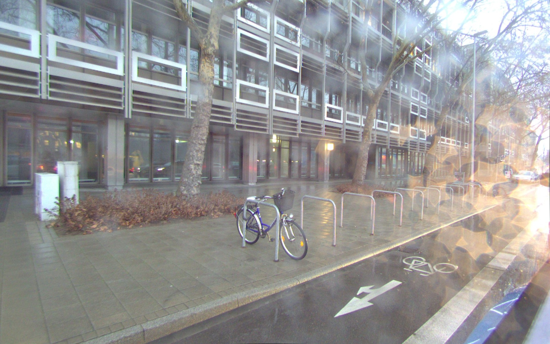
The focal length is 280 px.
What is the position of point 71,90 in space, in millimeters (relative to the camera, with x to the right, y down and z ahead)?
(-7395, -2792, 10530)

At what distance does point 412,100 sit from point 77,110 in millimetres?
29359

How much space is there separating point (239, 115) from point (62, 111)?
8.00 meters

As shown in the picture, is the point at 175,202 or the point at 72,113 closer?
the point at 175,202

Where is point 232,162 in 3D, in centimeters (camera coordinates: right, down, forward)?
(-320, -46, 2343)

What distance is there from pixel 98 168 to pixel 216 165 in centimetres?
740

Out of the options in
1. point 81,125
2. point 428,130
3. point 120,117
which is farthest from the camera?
point 428,130

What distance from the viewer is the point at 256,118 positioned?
16.6 metres

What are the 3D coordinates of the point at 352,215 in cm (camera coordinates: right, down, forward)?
(242, 134, 852)

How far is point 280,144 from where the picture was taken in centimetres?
2254

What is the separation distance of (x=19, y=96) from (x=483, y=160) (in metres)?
57.5

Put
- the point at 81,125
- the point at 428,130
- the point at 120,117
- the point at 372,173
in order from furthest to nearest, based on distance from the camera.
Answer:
the point at 428,130, the point at 372,173, the point at 81,125, the point at 120,117

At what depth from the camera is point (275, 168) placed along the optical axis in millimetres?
24651

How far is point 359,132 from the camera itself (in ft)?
73.6

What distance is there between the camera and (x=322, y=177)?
22.2 meters

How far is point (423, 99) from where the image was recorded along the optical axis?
3481cm

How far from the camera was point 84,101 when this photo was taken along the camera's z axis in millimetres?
9920

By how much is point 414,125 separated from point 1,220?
106ft

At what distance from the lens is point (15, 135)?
650 inches

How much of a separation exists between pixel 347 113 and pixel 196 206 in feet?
66.8

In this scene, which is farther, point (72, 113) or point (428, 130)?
point (428, 130)

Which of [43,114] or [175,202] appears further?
[43,114]

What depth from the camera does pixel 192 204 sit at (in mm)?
7604
